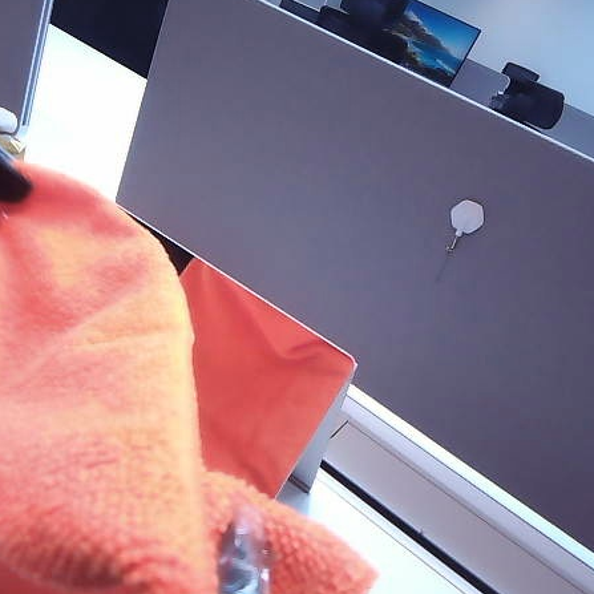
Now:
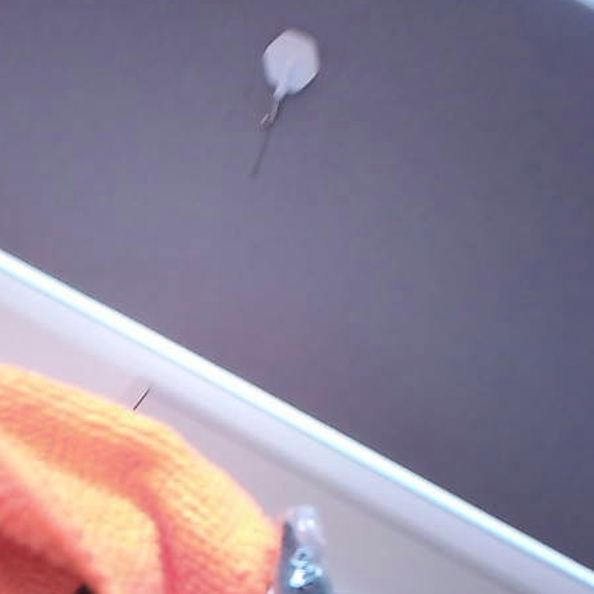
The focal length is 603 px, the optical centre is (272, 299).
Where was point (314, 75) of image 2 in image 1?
[481, 224]
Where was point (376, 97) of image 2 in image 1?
[520, 239]
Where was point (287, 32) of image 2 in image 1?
[465, 200]
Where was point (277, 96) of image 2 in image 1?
[456, 235]
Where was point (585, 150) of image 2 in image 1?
out of view
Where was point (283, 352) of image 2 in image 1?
[447, 404]
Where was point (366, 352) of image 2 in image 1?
[508, 408]
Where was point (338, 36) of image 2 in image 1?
[497, 203]
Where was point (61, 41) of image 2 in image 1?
[328, 200]
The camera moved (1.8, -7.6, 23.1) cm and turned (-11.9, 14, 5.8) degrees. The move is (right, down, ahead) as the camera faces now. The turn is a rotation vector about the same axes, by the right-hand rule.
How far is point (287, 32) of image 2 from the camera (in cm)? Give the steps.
Same point in image 1: (465, 200)
Lens distortion: small
Without the rotation = (465, 200) rotated by (11.9, -14, -5.8) degrees = (300, 60)
Shift in y = 60 - 32 = 28 px
Pixels from centre = 60 - 299 = -239 px
Depth = (focal length · move down - pixels from centre · move ahead) / shift = (603 · (-7.6) - (-239) · 23.1) / 28 = (-4582.8 - (-5520.9)) / 28 = 938.1 / 28 = 33.5 cm
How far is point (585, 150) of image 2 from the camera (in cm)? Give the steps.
Same point in image 1: out of view, so can't triangulate
Estimated depth ≈ 32.5 cm
